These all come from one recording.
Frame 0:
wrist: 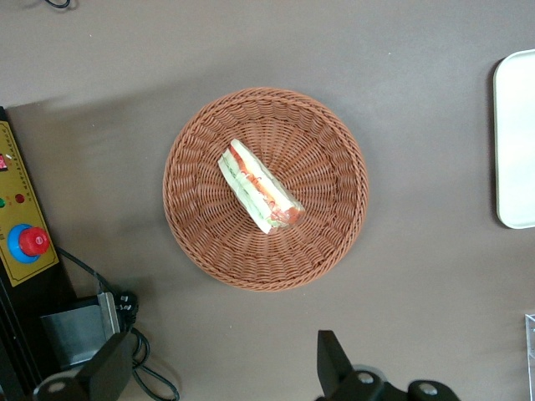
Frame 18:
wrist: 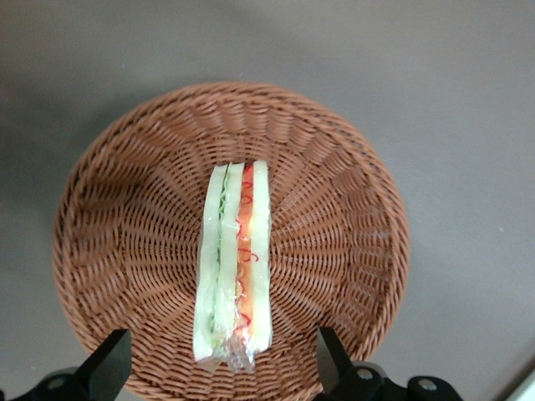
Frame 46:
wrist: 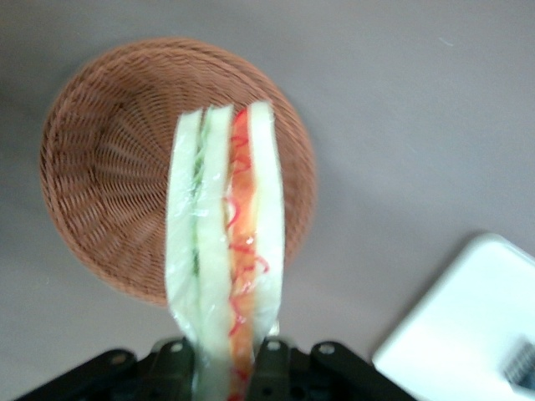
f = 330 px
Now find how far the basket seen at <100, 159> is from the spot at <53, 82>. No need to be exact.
~4 inches
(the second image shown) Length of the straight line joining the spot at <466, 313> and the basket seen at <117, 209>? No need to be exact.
~15 inches
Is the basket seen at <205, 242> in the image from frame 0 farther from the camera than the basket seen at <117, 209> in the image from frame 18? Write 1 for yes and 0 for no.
1
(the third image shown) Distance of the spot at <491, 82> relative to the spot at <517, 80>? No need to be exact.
~1 inch
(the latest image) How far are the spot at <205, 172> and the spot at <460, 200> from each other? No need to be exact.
~15 inches
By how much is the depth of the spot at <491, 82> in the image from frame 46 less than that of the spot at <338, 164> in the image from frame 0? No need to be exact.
4 inches
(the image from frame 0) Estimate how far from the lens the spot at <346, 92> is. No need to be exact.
~19 inches
